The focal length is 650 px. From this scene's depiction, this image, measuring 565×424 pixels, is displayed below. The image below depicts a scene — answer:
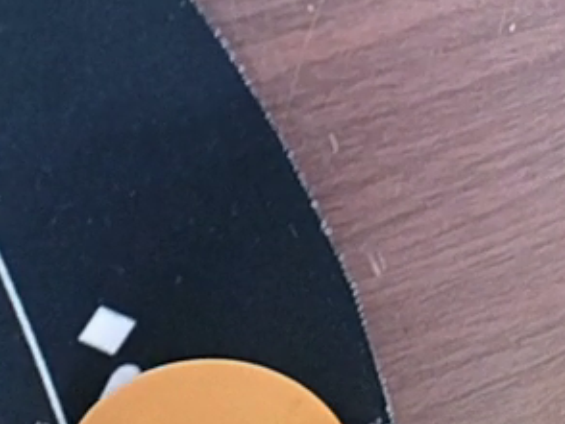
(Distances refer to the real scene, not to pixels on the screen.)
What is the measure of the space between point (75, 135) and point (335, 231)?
4.8cm

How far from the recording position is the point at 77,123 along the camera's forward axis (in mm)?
107

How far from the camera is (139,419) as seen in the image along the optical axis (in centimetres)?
9.5

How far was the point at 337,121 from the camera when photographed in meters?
0.12

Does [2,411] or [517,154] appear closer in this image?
[2,411]

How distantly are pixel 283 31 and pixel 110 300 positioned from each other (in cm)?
5.7

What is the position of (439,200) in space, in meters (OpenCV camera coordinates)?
(0.029, -0.002, 0.117)

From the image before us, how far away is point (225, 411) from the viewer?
3.80 inches

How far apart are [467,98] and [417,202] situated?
0.02m

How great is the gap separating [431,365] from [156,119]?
6.5cm

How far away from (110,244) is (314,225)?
1.35 inches

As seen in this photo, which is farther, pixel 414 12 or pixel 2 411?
pixel 414 12

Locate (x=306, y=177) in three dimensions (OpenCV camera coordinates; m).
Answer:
(0.004, -0.006, 0.114)

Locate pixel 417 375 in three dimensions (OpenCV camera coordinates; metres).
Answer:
(0.024, 0.029, 0.112)

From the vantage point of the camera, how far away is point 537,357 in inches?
4.57

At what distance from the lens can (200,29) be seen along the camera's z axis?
0.370 ft

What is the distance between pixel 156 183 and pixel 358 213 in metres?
0.04

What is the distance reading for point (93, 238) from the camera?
105 millimetres

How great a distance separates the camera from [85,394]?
10.2 centimetres

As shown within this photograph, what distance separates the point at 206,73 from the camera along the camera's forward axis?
0.367 feet
